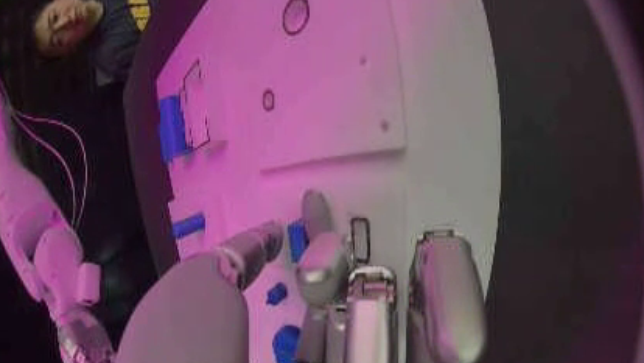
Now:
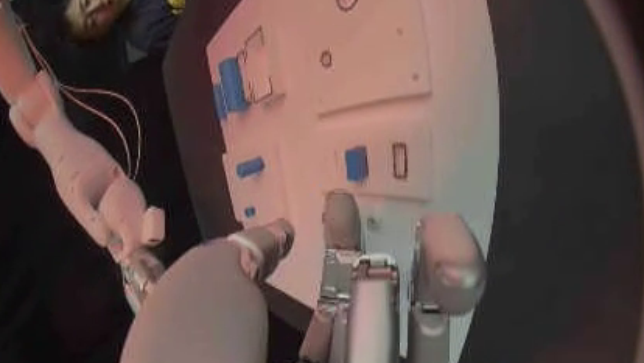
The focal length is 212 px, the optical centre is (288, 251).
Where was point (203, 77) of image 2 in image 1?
[153, 112]
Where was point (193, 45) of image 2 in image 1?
[147, 77]
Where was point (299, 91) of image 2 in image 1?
[240, 139]
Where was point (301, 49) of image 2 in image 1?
[242, 86]
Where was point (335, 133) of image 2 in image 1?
[279, 196]
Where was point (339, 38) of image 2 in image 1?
[286, 72]
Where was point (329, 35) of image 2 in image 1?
[272, 68]
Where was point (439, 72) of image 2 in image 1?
[418, 118]
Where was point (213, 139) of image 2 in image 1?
[163, 183]
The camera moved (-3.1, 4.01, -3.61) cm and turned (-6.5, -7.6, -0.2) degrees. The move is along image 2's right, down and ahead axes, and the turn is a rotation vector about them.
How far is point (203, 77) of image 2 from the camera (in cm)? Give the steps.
In image 1: (153, 112)
Lens distortion: too large to triangulate
Depth ≈ 34.2 cm
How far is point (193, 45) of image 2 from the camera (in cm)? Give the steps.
In image 1: (147, 77)
Lens distortion: too large to triangulate
Depth ≈ 33.1 cm
